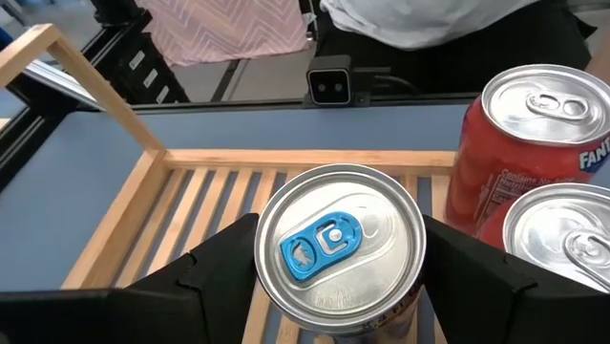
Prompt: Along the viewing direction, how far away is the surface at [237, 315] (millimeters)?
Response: roughly 81mm

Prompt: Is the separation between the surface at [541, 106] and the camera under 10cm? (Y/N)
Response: N

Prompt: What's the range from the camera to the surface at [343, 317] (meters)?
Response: roughly 0.093m

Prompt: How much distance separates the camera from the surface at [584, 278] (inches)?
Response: roughly 4.5in

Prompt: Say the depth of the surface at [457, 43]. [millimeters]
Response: roughly 494mm

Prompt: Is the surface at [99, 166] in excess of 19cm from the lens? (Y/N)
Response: Y

